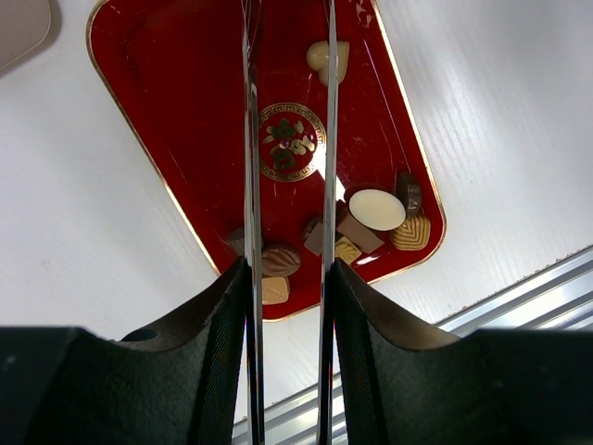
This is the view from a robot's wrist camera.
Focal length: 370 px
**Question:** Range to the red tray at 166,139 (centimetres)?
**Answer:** 25.0 centimetres

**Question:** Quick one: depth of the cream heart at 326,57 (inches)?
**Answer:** 8.9 inches

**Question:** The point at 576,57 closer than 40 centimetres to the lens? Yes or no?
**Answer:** Yes

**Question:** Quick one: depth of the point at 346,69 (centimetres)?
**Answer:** 23.3 centimetres

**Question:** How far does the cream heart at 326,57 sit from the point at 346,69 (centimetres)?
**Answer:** 1.5 centimetres

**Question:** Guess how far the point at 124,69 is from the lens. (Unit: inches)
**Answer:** 9.0 inches

